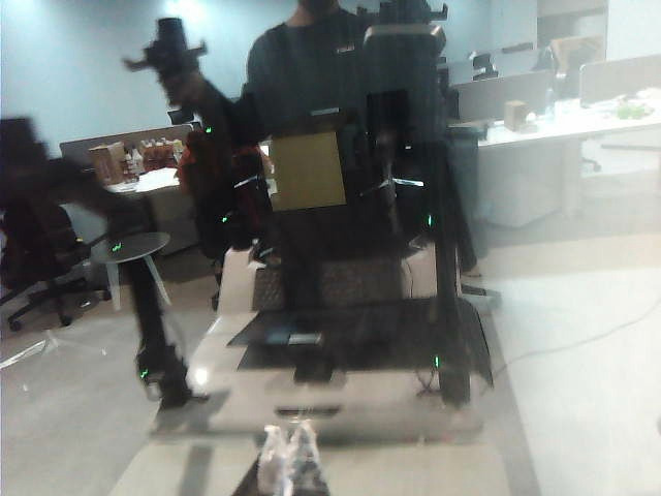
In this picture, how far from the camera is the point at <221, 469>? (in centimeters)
Approx. 90.3 cm

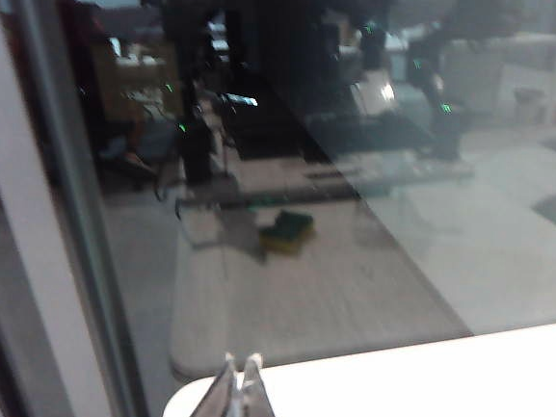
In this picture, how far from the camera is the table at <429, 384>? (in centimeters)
Approx. 50.2 cm

